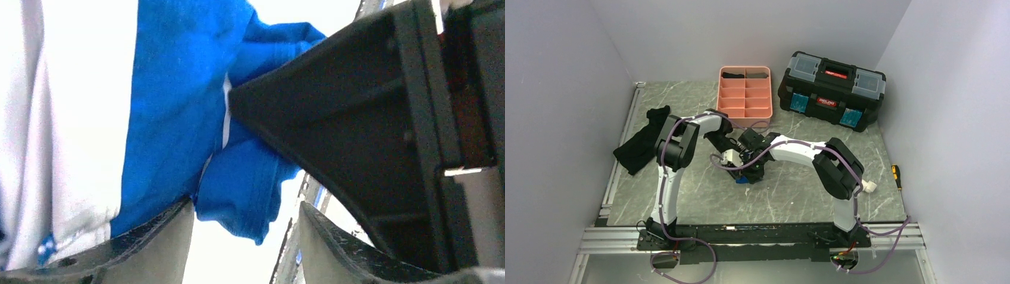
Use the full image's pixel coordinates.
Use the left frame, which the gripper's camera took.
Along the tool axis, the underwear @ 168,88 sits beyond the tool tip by 1 centimetre.
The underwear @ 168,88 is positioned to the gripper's left.
